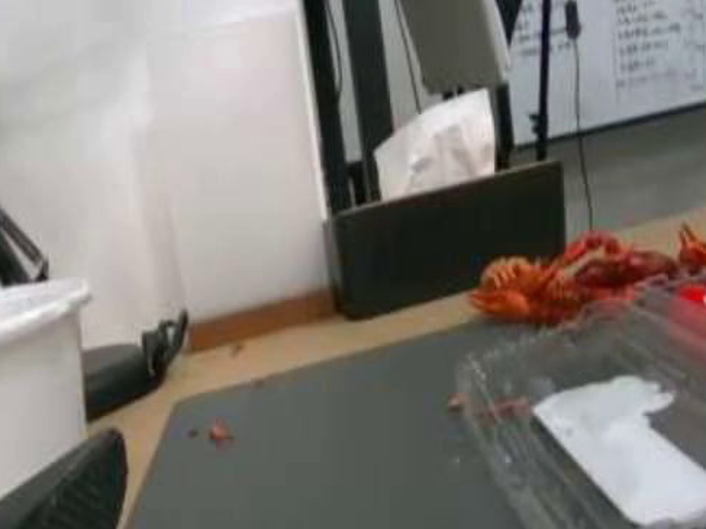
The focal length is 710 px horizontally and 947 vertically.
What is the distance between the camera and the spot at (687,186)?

112.7 inches

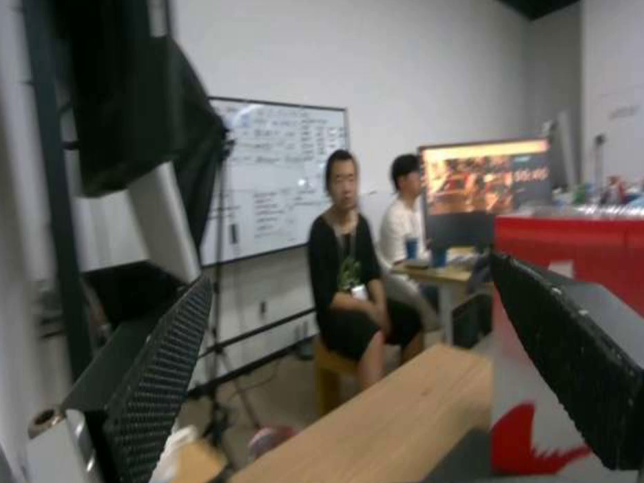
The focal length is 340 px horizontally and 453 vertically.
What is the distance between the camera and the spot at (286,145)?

105.3 inches

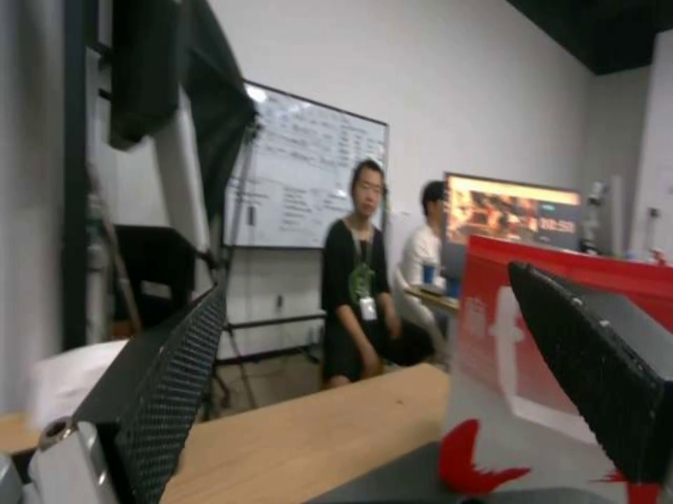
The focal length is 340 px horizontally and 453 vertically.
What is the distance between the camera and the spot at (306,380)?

105.3 inches

